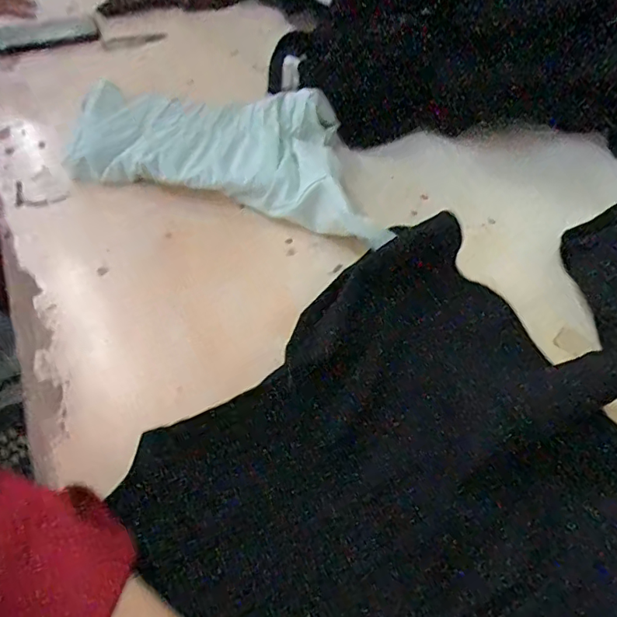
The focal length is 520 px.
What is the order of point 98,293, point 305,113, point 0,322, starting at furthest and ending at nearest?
point 0,322
point 305,113
point 98,293

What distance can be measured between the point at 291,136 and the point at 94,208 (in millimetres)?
236

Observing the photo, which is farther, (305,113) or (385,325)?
(305,113)

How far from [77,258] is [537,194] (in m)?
0.522

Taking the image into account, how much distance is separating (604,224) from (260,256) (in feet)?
1.155

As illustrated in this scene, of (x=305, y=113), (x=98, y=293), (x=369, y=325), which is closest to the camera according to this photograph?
(x=369, y=325)

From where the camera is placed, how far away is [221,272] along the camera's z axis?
53.6 cm

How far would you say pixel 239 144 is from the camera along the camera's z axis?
56.4 cm

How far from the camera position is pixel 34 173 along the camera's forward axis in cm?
62.9

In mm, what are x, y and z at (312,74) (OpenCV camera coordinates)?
(5, -300, 662)

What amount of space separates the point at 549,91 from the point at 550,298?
1.113ft

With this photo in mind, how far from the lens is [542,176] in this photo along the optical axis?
638 millimetres

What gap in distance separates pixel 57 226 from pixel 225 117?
22.5 centimetres

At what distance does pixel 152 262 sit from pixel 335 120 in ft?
0.856

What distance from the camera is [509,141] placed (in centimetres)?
68.1

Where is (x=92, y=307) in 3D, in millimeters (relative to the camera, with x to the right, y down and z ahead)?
(-213, -1, 509)

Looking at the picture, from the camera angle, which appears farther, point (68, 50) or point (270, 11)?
point (270, 11)

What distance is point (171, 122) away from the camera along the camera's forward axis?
1.948 feet

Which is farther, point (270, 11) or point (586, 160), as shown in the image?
point (270, 11)

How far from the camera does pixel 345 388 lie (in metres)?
0.396

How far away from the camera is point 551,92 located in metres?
0.679

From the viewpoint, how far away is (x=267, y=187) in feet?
1.773

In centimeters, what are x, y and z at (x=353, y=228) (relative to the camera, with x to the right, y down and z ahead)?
(4.5, -8.0, 51.3)
